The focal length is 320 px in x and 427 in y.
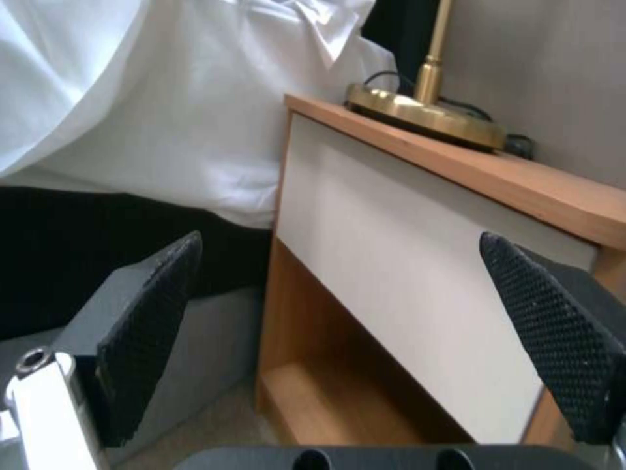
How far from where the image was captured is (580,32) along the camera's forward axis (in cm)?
43.8

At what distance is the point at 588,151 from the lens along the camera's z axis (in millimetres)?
439

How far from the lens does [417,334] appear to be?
12.55 inches

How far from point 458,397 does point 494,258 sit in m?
0.215

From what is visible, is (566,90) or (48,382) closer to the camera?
(48,382)

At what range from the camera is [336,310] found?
65.2 cm

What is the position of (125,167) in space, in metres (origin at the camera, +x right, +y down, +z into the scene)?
(-0.220, -0.062, 0.373)

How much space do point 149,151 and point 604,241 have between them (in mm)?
434

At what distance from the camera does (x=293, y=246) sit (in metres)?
0.485

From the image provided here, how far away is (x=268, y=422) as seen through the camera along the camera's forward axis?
576 millimetres

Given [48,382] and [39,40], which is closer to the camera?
[48,382]

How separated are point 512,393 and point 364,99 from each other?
0.302m

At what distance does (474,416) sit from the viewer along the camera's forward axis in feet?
0.904

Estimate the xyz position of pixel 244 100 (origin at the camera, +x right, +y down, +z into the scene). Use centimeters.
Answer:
(-9.5, -14.3, 44.5)

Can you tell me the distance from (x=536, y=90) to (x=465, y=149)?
0.227m

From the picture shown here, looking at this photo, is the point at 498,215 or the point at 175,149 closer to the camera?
the point at 498,215

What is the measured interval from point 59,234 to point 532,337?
0.456 m

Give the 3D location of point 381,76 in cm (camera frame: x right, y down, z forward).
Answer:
(12.2, -21.3, 56.1)

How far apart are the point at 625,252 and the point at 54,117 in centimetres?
42.8

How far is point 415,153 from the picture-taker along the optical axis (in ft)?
0.959

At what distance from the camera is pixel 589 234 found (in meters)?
0.198

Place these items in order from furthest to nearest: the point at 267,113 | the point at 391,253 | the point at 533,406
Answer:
the point at 267,113 > the point at 391,253 > the point at 533,406

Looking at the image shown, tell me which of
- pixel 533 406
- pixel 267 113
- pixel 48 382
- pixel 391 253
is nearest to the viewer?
pixel 48 382
